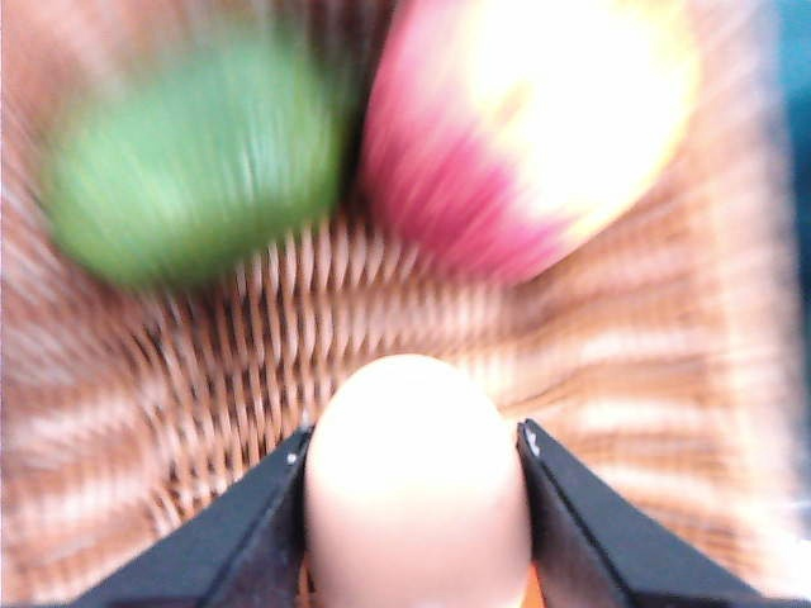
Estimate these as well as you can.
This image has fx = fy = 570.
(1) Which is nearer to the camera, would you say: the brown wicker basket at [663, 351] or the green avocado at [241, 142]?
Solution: The green avocado.
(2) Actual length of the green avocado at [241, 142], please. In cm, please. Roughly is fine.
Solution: ~8cm.
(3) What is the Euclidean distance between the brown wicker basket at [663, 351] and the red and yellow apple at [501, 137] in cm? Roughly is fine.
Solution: ~8cm.
